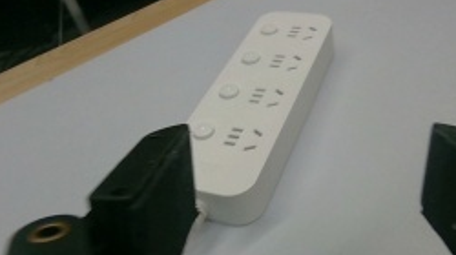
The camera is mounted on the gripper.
What depth does the camera see the power strip at in centimeters?
Answer: 27.1 cm
How far would I have to move to get from the round white button at x=203, y=130 to the power strip at x=248, y=117 in a straight line in centimeters?
Answer: 3.2 cm
Check whether the power strip measures more than 10 cm from side to side. Write 1 for yes and 0 for no.
Answer: 0
